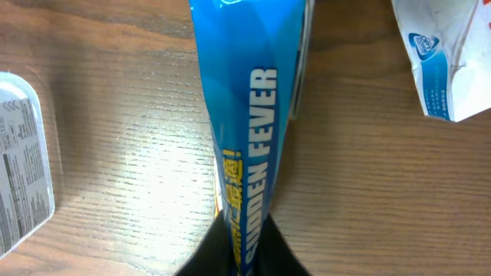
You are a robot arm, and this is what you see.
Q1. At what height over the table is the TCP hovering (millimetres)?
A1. 80 mm

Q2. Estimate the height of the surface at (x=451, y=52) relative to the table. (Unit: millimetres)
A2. 31 mm

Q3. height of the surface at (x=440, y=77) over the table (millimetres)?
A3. 25 mm

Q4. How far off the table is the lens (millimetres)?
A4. 159 mm

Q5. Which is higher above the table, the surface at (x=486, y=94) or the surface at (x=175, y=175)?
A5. the surface at (x=486, y=94)

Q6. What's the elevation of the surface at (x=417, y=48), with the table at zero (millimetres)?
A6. 15 mm

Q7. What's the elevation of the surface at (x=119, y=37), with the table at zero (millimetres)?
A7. 0 mm

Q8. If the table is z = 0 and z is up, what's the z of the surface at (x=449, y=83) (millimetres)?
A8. 30 mm

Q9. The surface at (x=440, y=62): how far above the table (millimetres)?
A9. 26 mm

